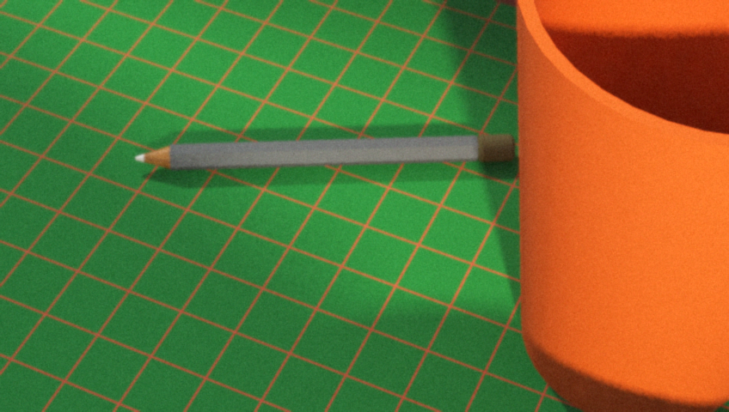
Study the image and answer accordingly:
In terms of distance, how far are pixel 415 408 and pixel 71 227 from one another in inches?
4.21

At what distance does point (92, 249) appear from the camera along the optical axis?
0.37 metres

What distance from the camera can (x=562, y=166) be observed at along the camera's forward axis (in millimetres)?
280

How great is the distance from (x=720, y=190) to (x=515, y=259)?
0.389 ft

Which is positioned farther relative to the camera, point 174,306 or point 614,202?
point 174,306

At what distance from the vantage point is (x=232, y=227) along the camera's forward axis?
0.38 m

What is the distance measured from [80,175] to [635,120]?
0.615ft

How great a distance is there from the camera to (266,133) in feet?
1.32

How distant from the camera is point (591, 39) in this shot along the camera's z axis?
0.32 m

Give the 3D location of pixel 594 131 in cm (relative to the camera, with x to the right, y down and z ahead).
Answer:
(4.3, -1.4, 26.3)

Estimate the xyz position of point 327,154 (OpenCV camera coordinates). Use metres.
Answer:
(-0.010, -0.014, 0.390)

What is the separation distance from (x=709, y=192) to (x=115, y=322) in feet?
0.53

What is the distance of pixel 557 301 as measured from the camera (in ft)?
1.04

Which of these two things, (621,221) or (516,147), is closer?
(621,221)

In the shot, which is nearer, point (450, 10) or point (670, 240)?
point (670, 240)

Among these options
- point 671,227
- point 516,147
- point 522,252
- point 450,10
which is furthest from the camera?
point 450,10

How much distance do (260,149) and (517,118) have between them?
0.250 feet

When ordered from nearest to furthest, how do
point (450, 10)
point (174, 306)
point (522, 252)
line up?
point (522, 252) < point (174, 306) < point (450, 10)

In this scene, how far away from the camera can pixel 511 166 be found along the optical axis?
1.299ft

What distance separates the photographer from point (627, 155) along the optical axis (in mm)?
261

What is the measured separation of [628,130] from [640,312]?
57mm

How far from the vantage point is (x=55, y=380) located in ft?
1.13

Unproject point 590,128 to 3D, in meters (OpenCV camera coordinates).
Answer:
(0.042, -0.015, 0.263)
